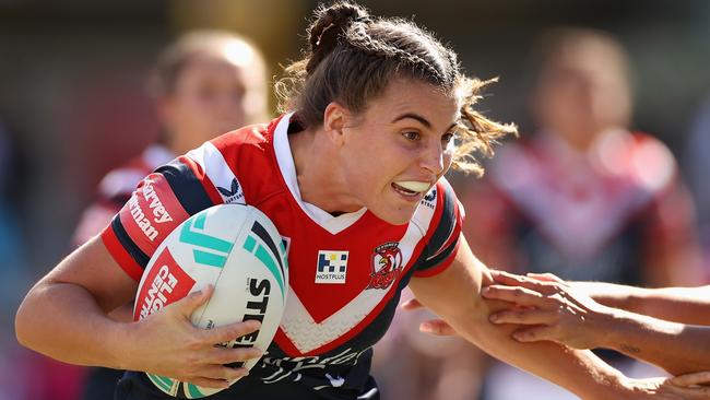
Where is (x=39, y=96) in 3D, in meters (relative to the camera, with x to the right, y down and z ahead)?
(-3.34, -1.09, 28.30)

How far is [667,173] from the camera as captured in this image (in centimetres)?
1587

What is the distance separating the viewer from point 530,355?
912 cm

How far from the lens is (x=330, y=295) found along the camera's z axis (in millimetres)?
8328

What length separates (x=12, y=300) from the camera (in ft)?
79.7

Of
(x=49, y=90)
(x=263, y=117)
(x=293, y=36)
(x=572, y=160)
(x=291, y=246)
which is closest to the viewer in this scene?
(x=291, y=246)

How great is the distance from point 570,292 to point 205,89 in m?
4.12

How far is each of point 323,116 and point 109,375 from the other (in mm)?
2821

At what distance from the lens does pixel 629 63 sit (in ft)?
88.7

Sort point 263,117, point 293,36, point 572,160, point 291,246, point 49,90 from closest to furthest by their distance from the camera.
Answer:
point 291,246 < point 263,117 < point 572,160 < point 293,36 < point 49,90

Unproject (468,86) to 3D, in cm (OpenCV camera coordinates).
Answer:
(36, -36, 848)

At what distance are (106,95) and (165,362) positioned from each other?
67.7ft

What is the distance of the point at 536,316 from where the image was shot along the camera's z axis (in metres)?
8.79

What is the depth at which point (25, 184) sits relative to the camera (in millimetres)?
27500

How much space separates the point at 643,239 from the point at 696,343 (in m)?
6.26

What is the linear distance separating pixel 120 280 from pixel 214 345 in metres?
0.53

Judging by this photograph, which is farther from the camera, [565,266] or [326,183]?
[565,266]

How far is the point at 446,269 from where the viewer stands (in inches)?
352

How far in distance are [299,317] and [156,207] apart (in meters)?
0.73

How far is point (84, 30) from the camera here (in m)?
29.0

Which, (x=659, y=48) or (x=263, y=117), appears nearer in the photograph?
(x=263, y=117)

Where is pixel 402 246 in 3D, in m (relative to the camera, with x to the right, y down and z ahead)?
(0.15, 0.15, 8.60)

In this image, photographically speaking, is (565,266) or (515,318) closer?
(515,318)
